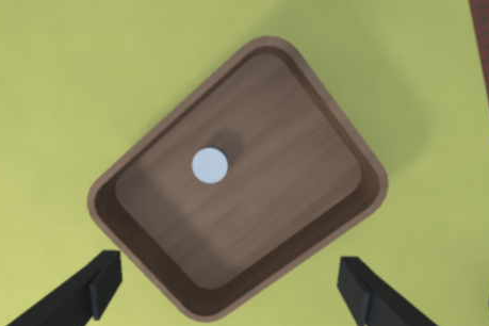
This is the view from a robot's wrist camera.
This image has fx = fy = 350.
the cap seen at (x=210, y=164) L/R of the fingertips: Left
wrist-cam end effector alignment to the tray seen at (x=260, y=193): Right 23 mm / up 3 mm
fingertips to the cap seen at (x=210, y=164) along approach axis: 104 mm
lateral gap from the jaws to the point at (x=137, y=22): Left 67 mm
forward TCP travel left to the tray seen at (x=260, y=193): 118 mm
